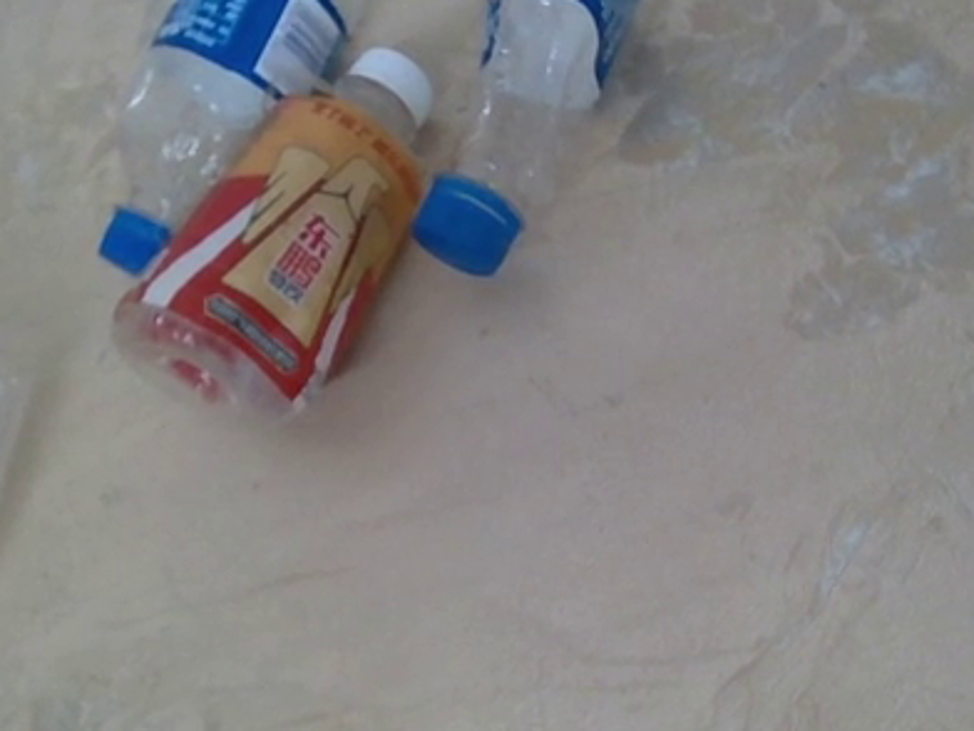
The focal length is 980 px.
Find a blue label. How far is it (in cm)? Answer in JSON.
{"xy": [252, 13], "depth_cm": 32.0}
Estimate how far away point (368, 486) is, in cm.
31.7
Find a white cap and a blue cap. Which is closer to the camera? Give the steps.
White cap: pixel (383, 65), depth ≈ 32.7 cm
Blue cap: pixel (465, 225), depth ≈ 29.1 cm
Compare the depths: 29.1 < 32.7
Closer to the camera: blue cap
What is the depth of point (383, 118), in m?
0.317
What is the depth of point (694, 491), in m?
0.287
